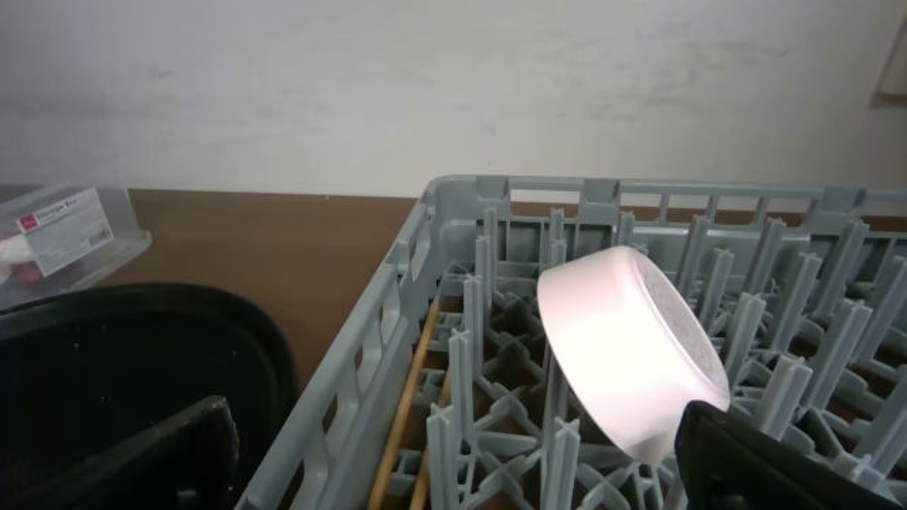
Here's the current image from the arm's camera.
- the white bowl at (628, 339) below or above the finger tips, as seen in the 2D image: Above
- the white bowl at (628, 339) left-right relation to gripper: Right
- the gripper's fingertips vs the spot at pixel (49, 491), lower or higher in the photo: Higher
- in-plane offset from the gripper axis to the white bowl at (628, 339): Right: 8 cm, down: 5 cm
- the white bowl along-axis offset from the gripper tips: 11 cm
